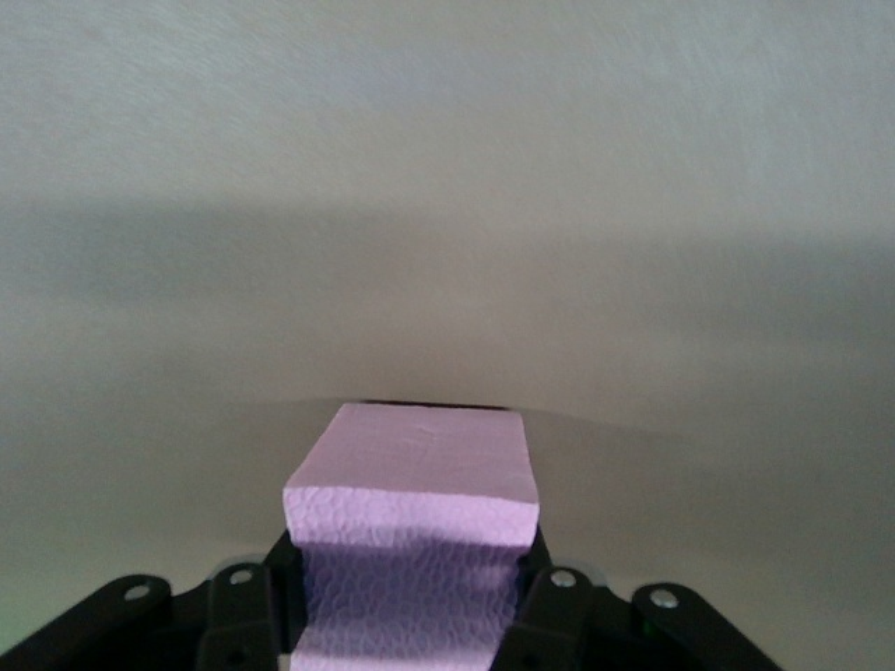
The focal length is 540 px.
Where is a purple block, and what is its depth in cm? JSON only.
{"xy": [411, 499], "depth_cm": 12.3}
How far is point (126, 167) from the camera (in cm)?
16.9
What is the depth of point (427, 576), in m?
0.13
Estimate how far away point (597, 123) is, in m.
0.15
